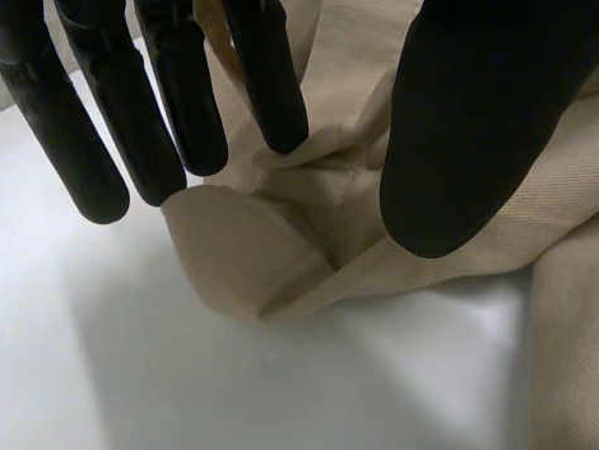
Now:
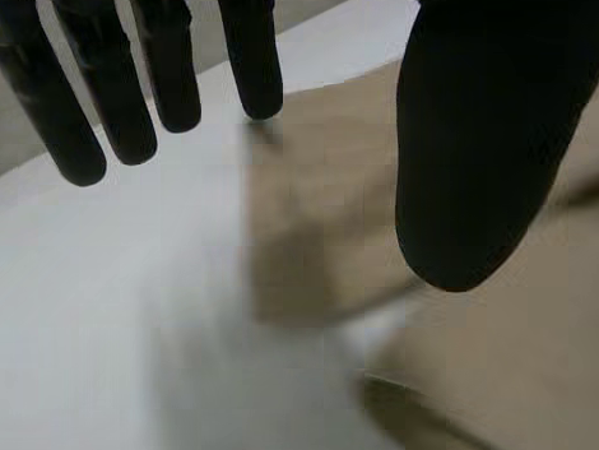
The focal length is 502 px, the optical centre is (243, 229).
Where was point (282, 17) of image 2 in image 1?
hidden
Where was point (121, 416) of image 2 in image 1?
out of view
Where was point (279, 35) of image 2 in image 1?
hidden
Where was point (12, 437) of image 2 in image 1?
out of view
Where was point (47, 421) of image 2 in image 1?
out of view
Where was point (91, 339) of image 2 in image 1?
out of view
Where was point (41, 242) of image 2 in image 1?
out of view
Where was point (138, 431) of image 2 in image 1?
out of view
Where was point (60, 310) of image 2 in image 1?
out of view
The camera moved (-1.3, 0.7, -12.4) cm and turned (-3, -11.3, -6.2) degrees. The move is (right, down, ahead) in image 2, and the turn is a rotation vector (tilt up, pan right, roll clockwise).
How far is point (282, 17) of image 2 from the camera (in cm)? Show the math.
In image 1: hidden, so can't triangulate
Depth ≈ 67.3 cm
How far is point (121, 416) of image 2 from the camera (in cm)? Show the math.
In image 1: out of view, so can't triangulate
Depth ≈ 23.4 cm
